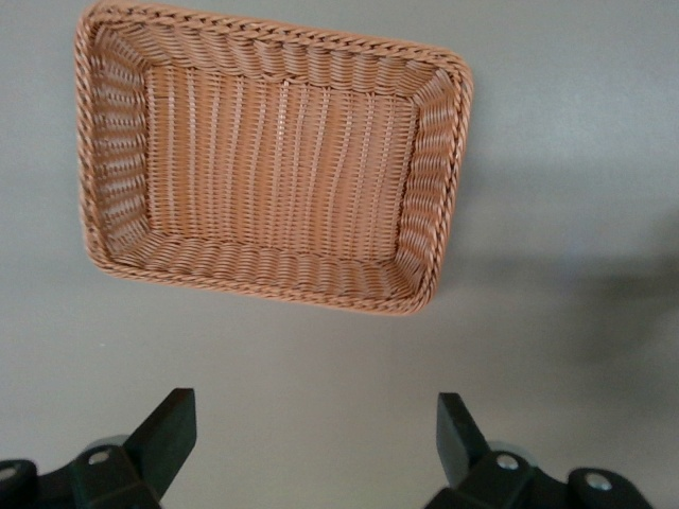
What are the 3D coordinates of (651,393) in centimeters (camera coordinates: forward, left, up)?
(49.4, -37.5, -16.4)

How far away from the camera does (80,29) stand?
1.130ft

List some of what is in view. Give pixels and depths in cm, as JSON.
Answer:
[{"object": "basket", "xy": [445, 191], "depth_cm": 37.7}]

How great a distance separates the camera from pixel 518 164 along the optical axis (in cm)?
42.6

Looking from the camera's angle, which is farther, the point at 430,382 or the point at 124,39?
the point at 430,382

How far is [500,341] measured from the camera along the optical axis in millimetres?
479

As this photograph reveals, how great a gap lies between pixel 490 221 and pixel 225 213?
11.27 inches

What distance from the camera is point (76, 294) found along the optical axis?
470mm

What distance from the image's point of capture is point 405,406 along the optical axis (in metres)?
0.503

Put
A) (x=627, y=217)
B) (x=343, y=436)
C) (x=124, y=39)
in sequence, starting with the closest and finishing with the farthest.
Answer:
(x=124, y=39) < (x=627, y=217) < (x=343, y=436)

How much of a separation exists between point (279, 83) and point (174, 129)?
0.390 feet

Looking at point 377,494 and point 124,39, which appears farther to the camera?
point 377,494

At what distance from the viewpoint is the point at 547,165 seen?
0.426 metres

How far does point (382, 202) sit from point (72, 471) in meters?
0.370

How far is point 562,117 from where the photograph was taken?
41.3cm

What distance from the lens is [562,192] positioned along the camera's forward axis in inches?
17.06

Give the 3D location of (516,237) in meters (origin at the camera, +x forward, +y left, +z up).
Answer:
(0.446, -0.189, 0.024)

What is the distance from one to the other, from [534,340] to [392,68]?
0.340 m
